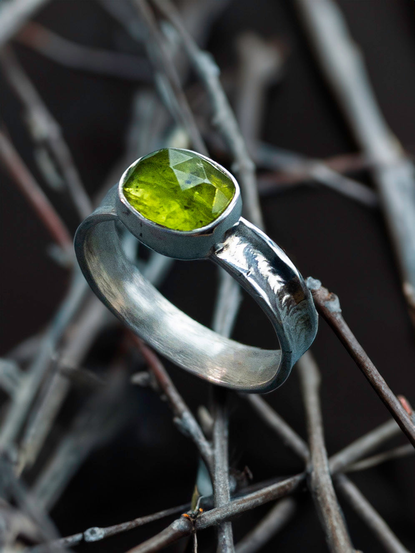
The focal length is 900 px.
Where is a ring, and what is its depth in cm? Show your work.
Location: (196, 231)
Edge pixels: (119, 181), (289, 374)
Size in the image = sqrt((289 - 119)^2 + (374 - 181)^2) = 257 px
Real size ≈ 2.3 cm
Distance from the camera = focal length * real size / size in the image = 900 * 2.3 / 257 = 8.1 cm
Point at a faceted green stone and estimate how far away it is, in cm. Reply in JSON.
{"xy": [178, 189], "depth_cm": 7.8}
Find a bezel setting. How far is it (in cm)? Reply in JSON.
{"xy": [179, 238], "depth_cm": 7.7}
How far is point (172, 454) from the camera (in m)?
0.099
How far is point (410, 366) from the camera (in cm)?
10.4
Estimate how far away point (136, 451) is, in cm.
10.0
